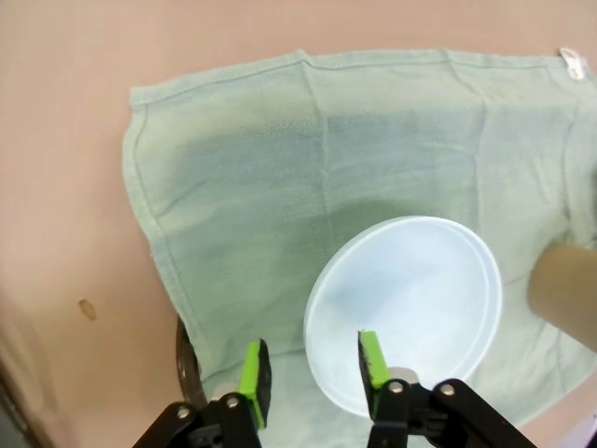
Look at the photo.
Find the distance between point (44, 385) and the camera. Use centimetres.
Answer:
18.4
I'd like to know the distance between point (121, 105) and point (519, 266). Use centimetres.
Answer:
32.9
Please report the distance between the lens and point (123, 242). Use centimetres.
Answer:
18.7
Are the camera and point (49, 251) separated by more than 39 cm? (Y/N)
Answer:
N
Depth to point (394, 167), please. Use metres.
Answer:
0.205
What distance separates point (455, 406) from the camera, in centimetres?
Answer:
8.4
